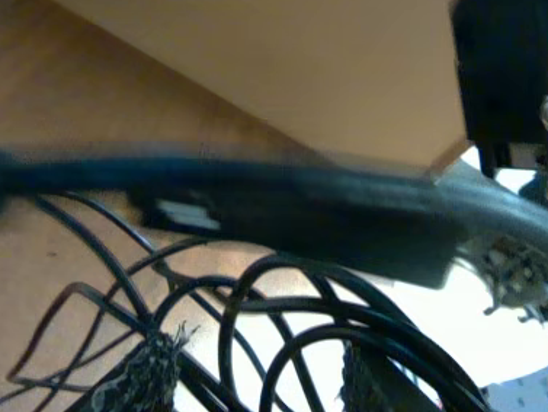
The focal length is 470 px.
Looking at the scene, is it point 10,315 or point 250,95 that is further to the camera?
point 250,95

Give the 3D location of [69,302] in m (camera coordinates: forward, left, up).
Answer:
(0.477, 0.208, -0.097)

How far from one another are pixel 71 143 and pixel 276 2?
0.397 meters

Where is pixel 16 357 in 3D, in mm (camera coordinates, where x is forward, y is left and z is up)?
(419, 230, -135)

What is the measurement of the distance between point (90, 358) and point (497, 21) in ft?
1.488

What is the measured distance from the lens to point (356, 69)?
32.25 inches

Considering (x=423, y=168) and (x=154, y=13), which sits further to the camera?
(x=423, y=168)

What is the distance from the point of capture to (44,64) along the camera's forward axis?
0.678 m

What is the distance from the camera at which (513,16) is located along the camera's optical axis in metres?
0.109

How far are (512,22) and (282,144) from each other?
0.787 metres

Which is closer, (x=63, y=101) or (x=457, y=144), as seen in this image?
(x=63, y=101)

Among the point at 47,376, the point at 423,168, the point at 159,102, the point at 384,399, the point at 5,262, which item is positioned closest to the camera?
the point at 384,399

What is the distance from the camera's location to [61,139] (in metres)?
0.605

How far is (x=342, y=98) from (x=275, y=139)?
0.144m

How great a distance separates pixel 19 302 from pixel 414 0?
689 mm

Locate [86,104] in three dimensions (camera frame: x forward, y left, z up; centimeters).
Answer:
(67.2, 27.1, 14.7)

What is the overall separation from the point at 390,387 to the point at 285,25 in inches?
30.85

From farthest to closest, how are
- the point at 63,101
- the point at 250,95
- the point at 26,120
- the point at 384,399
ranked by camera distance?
1. the point at 250,95
2. the point at 63,101
3. the point at 26,120
4. the point at 384,399

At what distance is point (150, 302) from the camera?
525mm

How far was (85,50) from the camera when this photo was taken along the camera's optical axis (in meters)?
0.749

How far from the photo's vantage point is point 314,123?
894 mm

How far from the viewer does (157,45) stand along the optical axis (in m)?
0.828

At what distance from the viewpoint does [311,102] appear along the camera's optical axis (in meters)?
0.868
